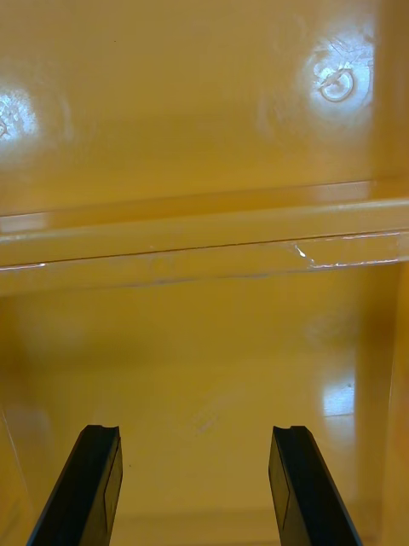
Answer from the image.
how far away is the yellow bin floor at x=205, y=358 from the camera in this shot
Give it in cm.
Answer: Roughly 24.6 cm.
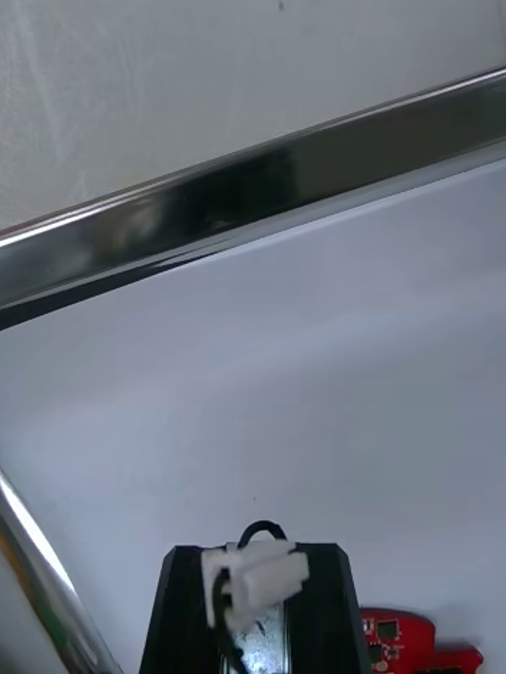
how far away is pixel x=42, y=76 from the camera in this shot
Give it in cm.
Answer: Roughly 11.4 cm.
